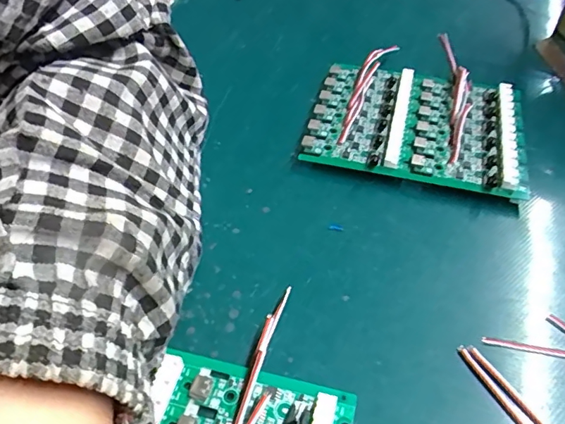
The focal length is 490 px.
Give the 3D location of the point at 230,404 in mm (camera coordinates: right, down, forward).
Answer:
(-20, 75, 189)

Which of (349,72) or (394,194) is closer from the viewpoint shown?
(394,194)

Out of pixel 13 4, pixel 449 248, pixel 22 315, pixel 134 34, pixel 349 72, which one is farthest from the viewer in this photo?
pixel 349 72

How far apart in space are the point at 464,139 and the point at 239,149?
0.436ft

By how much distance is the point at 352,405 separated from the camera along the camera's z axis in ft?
0.62

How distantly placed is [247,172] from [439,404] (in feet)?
0.51

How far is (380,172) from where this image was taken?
271 mm

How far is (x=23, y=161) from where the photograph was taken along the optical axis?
16.0 centimetres

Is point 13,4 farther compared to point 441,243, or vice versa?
point 441,243

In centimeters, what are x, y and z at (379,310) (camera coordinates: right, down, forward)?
(4.4, 4.5, 22.1)

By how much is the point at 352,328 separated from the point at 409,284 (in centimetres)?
3.8

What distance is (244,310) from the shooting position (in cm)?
22.1

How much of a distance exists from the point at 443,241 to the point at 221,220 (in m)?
0.12

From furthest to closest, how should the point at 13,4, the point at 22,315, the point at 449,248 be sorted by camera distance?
the point at 449,248 > the point at 13,4 > the point at 22,315

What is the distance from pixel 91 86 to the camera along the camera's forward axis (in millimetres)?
194

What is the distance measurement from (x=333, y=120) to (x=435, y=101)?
2.66 inches

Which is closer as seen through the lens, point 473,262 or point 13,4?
point 13,4

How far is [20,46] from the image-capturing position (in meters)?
0.20

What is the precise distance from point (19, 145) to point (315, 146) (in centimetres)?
16.4

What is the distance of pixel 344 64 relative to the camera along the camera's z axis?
345 mm

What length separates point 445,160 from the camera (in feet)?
0.90

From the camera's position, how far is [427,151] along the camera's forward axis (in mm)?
278

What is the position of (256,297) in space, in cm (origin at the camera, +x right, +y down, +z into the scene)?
(-1.2, 4.0, 22.5)
